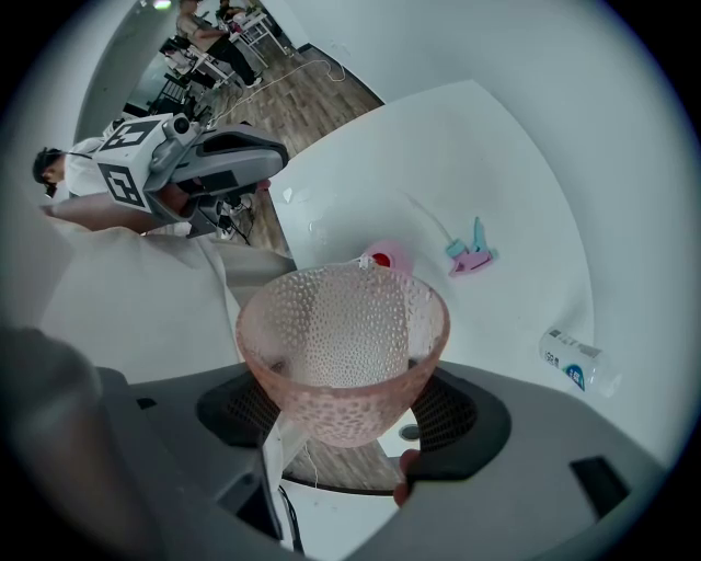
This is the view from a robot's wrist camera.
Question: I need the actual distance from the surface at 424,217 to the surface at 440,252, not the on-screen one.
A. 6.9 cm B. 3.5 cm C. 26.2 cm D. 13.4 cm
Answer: A.

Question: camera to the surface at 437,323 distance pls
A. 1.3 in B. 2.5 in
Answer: B.

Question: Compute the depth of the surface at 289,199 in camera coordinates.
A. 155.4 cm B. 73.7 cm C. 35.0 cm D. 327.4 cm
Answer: C.

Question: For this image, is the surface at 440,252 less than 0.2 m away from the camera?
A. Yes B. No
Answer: B.

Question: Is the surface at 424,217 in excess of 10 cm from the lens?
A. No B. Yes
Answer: B.

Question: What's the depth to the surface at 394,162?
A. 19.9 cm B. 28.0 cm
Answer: B.

